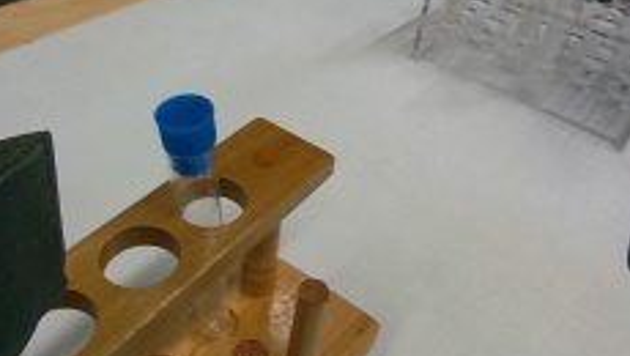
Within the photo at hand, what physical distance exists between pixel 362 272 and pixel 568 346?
0.306 ft

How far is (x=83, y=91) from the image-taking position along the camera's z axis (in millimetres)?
361

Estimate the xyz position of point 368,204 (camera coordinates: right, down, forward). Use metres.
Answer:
(0.028, 0.013, 0.318)

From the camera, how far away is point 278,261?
0.262 m

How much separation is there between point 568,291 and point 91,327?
21.6cm

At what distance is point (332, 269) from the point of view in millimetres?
283

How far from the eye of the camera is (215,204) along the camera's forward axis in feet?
0.602

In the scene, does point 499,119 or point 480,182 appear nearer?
point 480,182

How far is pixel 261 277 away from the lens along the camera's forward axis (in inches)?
9.46

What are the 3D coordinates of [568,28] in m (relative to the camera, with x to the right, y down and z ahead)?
(0.156, -0.093, 0.368)

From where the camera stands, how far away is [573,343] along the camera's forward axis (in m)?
0.269

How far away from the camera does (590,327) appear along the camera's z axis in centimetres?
27.6

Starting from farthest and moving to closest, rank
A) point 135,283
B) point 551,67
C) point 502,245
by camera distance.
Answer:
point 551,67 → point 502,245 → point 135,283

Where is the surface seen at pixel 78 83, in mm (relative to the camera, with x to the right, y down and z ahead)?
(-151, -60, 367)

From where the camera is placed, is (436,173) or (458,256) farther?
(436,173)

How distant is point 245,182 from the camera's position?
195mm

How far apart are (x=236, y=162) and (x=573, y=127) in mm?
274

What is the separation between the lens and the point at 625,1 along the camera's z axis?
386 millimetres

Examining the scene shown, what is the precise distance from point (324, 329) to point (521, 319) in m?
0.095

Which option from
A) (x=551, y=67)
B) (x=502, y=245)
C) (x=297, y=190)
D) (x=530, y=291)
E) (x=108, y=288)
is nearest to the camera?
(x=108, y=288)

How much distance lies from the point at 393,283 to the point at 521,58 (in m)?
0.201

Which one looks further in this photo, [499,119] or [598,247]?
[499,119]

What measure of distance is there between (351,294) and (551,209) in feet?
0.433
